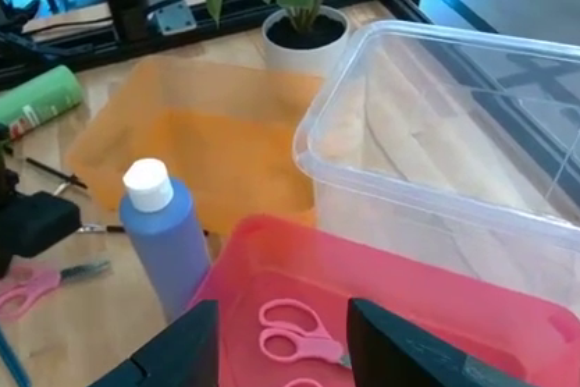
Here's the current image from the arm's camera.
Question: What's the white cap's width (centimetres)? Return JSON.
Answer: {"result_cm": 2.7}

Question: What's the blue bottle at pixel (157,213)'s width (centimetres)? Return JSON.
Answer: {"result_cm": 4.6}

Question: distance camera the white cap
Answer in centimetres. Return JSON.
Answer: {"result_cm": 27.3}

Question: In this image, which is closer: the green paint bottle at pixel (43,96) or the blue bottle at pixel (157,213)? Return JSON.
Answer: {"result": "blue bottle"}

